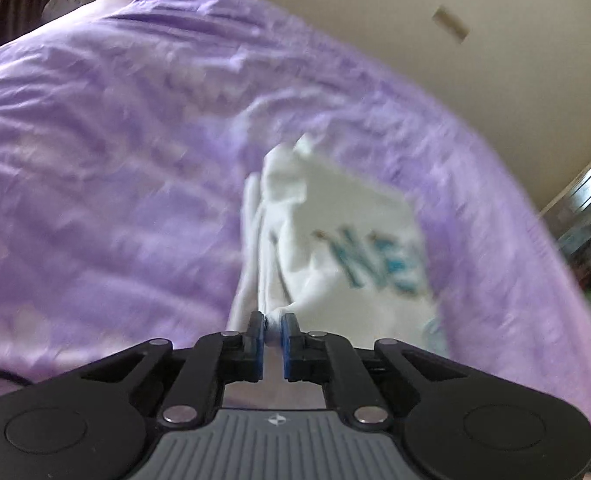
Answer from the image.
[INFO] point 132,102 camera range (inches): 12.3
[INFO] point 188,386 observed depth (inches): 2.7
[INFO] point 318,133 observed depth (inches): 19.7
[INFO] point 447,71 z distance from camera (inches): 67.7
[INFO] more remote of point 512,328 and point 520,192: point 520,192
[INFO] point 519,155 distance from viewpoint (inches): 82.1
